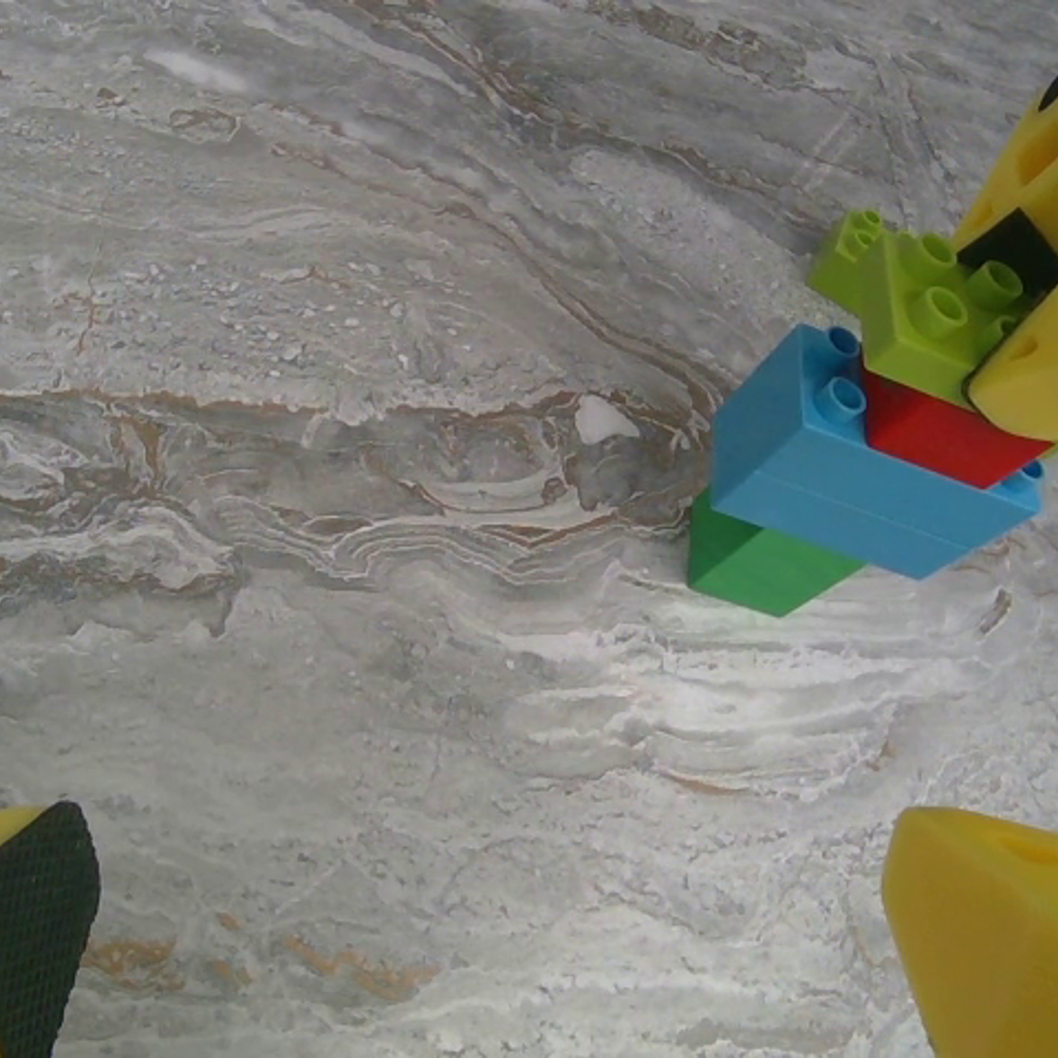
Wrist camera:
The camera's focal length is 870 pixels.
Query: Suppose the red brick at (946, 430) is centered in the frame; which way should the camera turn to center the green brick at (759, 560) instead, right or left?
Result: left
Query: Measuring how far the red brick at (946, 430) is from the green brick at (759, 560), with the tape's end hooked on the green brick at (759, 560), which way does the tape run across the photo: right or left?
Result: right
